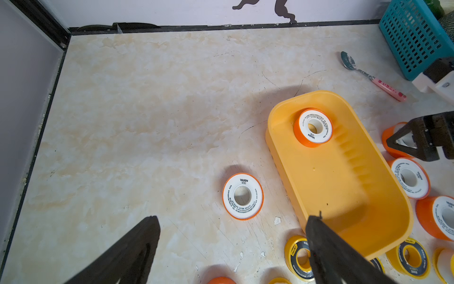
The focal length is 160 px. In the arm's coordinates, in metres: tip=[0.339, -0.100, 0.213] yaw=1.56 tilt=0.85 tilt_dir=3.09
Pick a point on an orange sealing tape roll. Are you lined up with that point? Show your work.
Orange sealing tape roll: at (410, 174)
Where the gripper would land if lowered vertically: (224, 212)
Offset right in the image ≈ 0.351 m
Offset up in the image ≈ 0.060 m
Image right, in the arm's axes = (cos(yaw), sin(yaw)) = (cos(1.56), sin(1.56)) = (0.011, 1.000)
Image up, in the arm's axes = (-sin(yaw), cos(yaw)) = (-1.000, 0.011)
Move = offset right * image right + offset up * image up = 0.351 * (0.011, 1.000) + 0.060 * (-1.000, 0.011) = (-0.056, 0.352) m
Target = tip + move = (0.339, -0.100) + (-0.056, 0.352) = (0.283, 0.252) m
Distance to move = sqrt((-0.056)^2 + 0.352^2) = 0.356 m
Lined up (within 0.02 m)? 0.356 >= 0.02, so no
